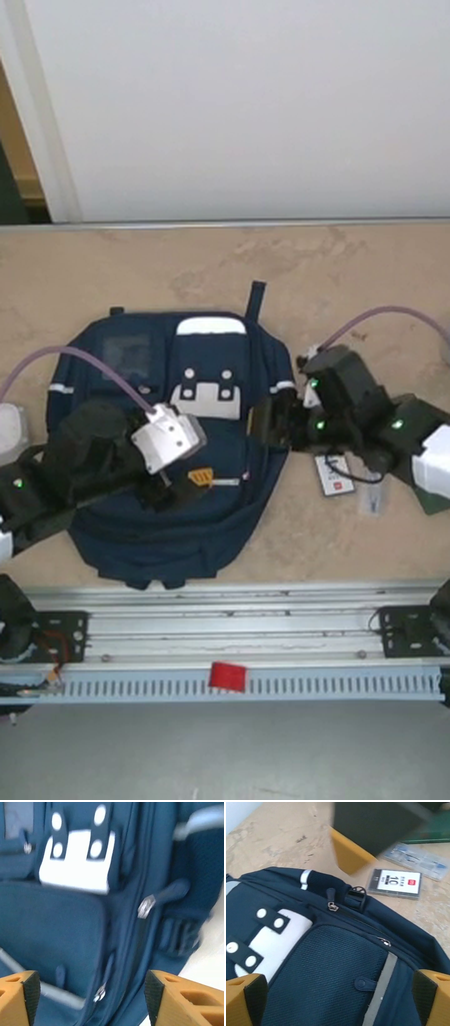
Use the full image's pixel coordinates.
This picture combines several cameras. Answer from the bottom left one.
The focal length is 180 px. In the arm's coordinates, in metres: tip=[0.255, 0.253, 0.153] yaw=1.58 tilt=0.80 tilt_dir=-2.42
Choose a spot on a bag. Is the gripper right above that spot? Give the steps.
Bag: at (51, 928)
Spot straight below the gripper: (148, 958)
Gap right in the image ≈ -0.105 m
Gap up in the image ≈ 0.029 m
Image right, in the arm's axes = (cos(yaw), sin(yaw)) = (cos(1.58), sin(1.58)) = (-0.009, 1.000)
Image up, in the arm's axes = (-sin(yaw), cos(yaw)) = (-1.000, -0.009)
Move = gap right * image right + gap up * image up = -0.105 * (-0.009, 1.000) + 0.029 * (-1.000, -0.009) = (-0.028, -0.105) m
Target = tip + move = (0.255, 0.253) + (-0.028, -0.105) = (0.227, 0.148) m
Length of the move = sqrt((-0.028)^2 + (-0.105)^2) = 0.109 m
Lined up (within 0.02 m)? 0.109 >= 0.02, so no
